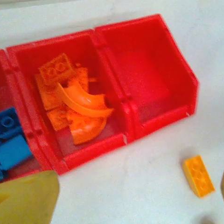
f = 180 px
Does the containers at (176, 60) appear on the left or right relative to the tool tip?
Right.
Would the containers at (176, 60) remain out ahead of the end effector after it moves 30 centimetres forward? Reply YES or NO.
NO
